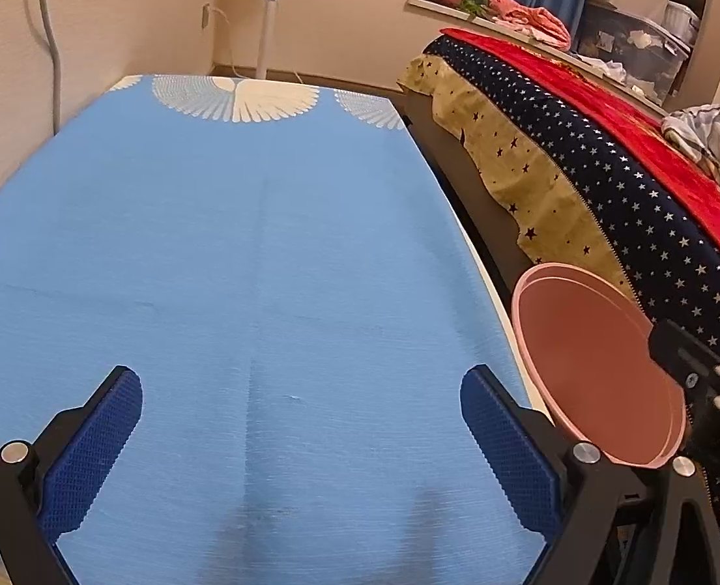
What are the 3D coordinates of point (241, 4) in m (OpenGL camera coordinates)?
(-0.421, 1.101, -1.198)

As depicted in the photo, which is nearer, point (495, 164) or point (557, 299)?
point (557, 299)

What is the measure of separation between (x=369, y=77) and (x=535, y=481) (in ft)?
5.688

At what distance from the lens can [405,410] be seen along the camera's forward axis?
0.240m

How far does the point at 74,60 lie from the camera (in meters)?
0.337

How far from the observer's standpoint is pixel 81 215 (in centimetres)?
27.8

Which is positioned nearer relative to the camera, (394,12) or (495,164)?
(495,164)

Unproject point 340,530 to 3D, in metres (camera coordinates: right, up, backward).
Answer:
(-0.006, -0.121, -0.179)

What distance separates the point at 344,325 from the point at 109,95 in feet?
1.599

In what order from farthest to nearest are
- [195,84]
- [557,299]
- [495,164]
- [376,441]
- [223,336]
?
[495,164]
[195,84]
[557,299]
[223,336]
[376,441]

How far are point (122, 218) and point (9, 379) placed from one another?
0.172m

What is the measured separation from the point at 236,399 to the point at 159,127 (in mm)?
372

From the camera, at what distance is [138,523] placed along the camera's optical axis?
0.489ft

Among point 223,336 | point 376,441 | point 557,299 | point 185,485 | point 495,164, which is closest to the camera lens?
point 185,485

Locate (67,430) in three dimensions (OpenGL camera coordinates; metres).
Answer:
(-0.062, -0.032, -0.067)

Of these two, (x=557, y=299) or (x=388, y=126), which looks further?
(x=388, y=126)

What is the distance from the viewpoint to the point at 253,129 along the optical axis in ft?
1.509

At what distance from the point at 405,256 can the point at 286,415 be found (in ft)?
0.602

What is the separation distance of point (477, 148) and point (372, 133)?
38.2cm

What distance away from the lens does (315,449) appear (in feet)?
0.682

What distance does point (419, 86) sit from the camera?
1079 millimetres

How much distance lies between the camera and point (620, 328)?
0.421 m

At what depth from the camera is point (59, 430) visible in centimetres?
6.6
